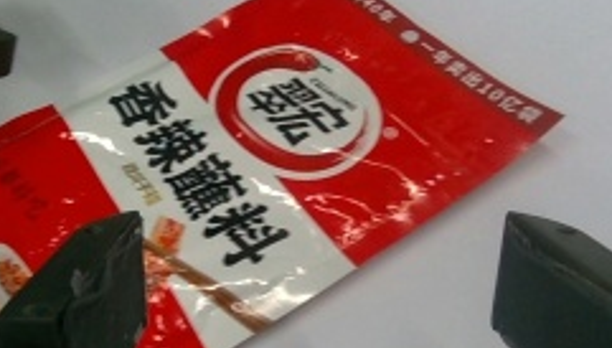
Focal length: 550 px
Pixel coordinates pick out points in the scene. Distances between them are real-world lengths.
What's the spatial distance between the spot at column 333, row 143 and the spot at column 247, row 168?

The spot at column 247, row 168 lies at a distance from the spot at column 333, row 143 of about 0.036 m.

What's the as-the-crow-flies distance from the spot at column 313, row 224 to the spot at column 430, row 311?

Going straight from the spot at column 313, row 224 to the spot at column 430, row 311 covers 0.051 m.

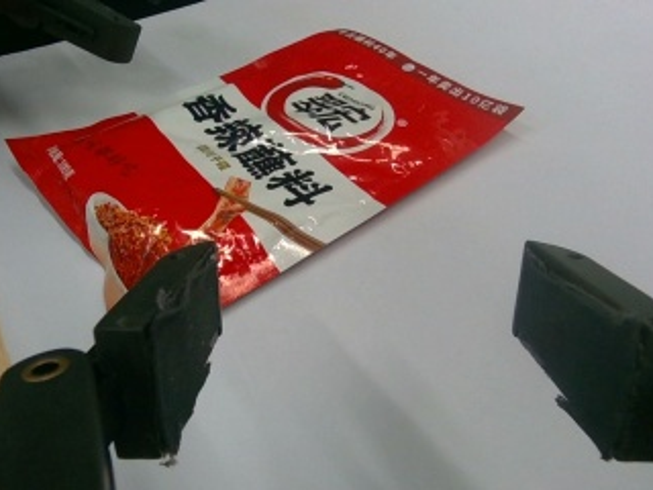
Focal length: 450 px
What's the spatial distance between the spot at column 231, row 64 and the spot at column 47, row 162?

The spot at column 47, row 162 lies at a distance from the spot at column 231, row 64 of about 0.139 m.

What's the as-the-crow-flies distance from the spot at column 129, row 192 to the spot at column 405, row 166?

Going straight from the spot at column 129, row 192 to the spot at column 405, row 166 covers 0.129 m.

